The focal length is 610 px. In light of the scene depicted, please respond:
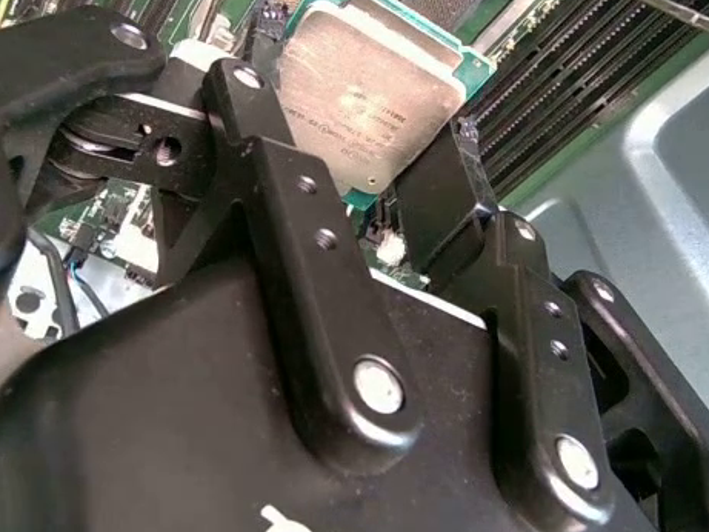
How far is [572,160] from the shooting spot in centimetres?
20.7

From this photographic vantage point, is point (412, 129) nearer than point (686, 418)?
No

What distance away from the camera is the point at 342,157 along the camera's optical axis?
0.514 feet

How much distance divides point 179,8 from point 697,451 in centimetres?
15.8

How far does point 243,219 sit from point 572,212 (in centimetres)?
14.0

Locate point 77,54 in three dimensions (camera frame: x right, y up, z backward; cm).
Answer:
(-4.3, 3.3, -9.0)

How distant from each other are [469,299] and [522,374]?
0.103ft

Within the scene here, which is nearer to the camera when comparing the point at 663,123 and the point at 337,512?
the point at 337,512

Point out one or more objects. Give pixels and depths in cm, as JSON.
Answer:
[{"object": "thin metal locking lever", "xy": [663, 6], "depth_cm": 12.4}, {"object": "cpu", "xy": [379, 83], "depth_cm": 14.2}]

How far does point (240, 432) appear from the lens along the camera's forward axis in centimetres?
6.4

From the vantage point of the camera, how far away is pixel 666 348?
0.521 ft

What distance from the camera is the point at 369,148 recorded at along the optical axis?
0.510 feet

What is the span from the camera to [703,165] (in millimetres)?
175

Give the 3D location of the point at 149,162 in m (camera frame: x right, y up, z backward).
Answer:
(-0.037, 0.019, -0.107)

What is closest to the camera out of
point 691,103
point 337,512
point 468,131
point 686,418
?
point 337,512

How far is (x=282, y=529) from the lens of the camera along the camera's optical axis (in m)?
0.059

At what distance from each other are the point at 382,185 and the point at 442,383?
88 millimetres

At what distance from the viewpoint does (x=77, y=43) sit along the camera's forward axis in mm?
92
